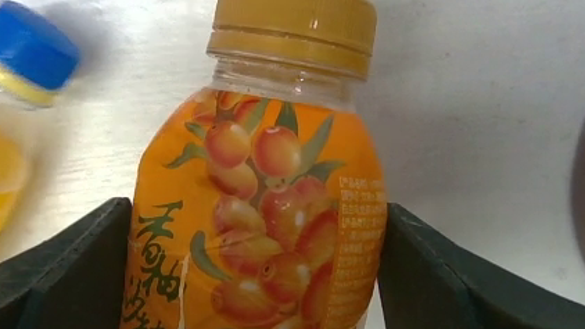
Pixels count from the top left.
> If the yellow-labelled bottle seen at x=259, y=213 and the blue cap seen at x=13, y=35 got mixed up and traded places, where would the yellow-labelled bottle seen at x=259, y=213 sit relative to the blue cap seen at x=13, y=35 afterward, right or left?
left
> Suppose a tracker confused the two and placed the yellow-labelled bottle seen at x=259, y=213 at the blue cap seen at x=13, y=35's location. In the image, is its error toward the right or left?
left
